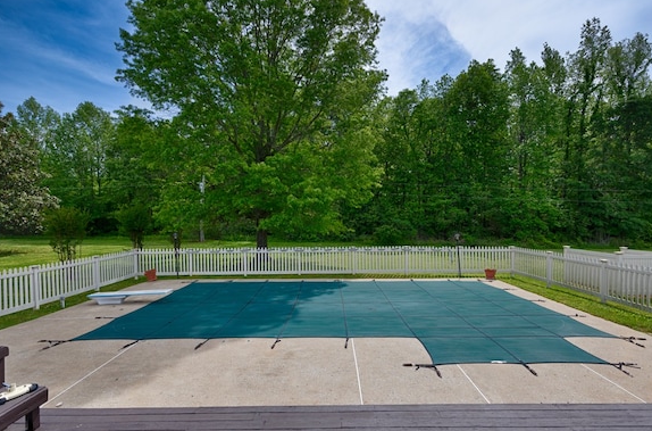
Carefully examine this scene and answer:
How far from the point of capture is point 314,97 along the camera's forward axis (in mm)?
13714

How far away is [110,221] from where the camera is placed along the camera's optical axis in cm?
3696

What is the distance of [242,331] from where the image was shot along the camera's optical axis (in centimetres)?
603

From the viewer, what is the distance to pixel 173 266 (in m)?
12.3

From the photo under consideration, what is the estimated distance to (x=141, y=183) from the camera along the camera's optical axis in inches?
1328

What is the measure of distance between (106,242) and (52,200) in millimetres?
7015

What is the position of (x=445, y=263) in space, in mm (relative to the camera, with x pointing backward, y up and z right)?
(-12525, -1705, 4277)

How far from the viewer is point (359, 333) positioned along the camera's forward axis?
578 centimetres

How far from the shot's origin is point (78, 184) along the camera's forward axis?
126ft

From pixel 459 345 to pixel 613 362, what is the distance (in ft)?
6.17

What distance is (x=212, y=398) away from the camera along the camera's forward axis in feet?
11.6

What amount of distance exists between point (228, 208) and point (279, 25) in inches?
279

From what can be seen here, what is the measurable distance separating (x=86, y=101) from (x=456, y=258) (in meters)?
44.1

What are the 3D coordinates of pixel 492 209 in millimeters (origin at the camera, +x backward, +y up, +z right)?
(-26556, 412, 12583)

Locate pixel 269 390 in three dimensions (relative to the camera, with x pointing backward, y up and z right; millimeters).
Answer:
(-3735, -1846, -588)

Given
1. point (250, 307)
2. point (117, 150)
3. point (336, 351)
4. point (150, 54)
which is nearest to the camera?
point (336, 351)

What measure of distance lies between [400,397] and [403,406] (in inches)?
11.6

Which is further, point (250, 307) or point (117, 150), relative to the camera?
point (117, 150)

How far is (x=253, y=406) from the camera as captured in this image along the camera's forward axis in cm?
326

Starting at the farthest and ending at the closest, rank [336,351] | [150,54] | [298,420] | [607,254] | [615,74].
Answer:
[615,74] > [150,54] > [607,254] > [336,351] > [298,420]

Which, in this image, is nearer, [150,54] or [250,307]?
[250,307]

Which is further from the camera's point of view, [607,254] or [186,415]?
[607,254]

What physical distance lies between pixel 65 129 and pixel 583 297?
4780 cm
